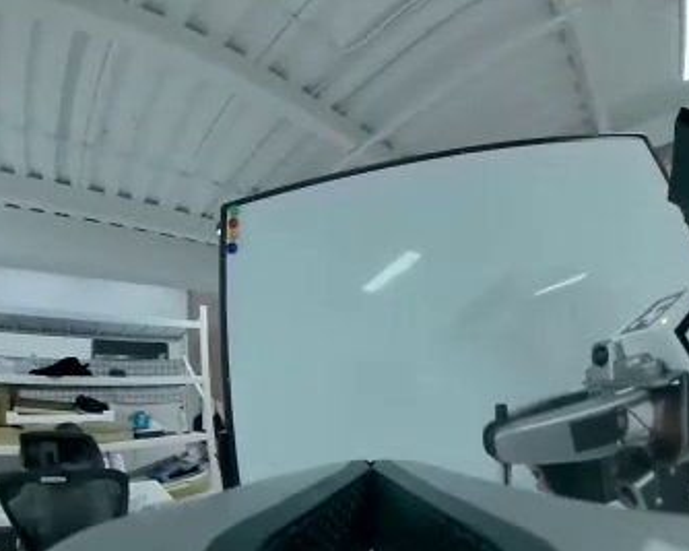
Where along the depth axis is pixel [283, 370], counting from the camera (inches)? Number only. 24.7
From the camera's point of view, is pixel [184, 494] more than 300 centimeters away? no
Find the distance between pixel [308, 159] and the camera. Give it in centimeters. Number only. 227.2
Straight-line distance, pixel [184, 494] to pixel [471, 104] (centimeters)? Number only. 324.4
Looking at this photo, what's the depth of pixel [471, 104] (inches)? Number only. 75.5
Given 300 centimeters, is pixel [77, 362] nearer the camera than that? yes
